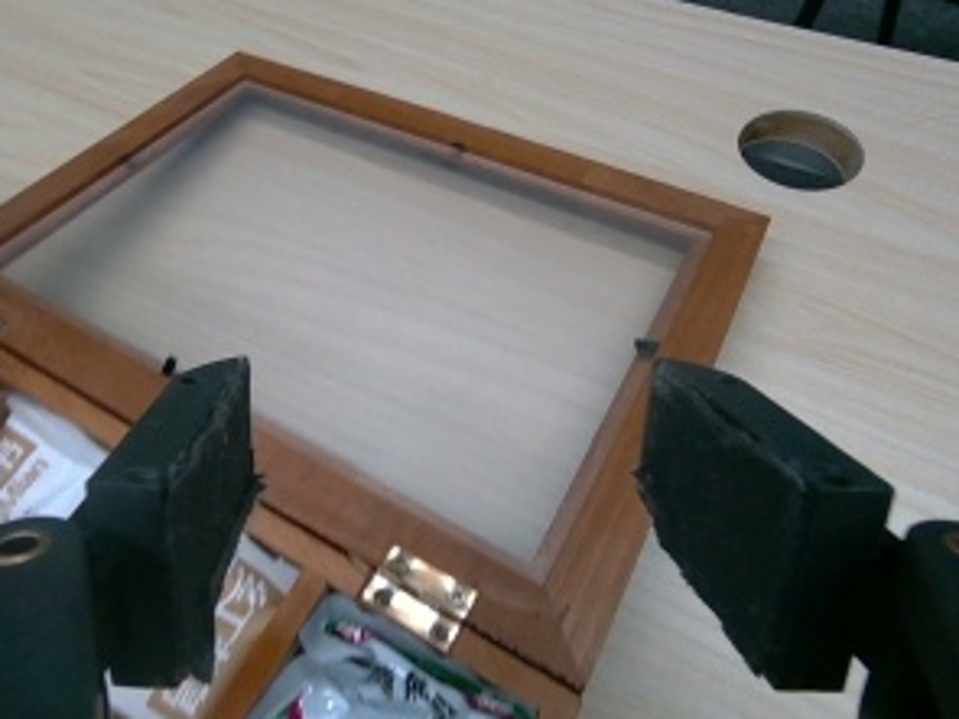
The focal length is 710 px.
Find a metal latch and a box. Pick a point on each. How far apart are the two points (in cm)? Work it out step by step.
Metal latch: at (414, 593), depth: about 17.1 cm
Box: at (450, 278), depth: about 28.3 cm
Offset across the image: about 9.1 cm
Depth offset = 28.3 - 17.1 = 11.2 cm
Straight-line distance = sqrt(offset across the image^2 + depth offset^2) = sqrt(9.1^2 + 11.2^2) = 14.4 cm
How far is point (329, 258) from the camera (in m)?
0.294
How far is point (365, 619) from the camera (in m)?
0.171
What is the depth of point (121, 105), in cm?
36.3
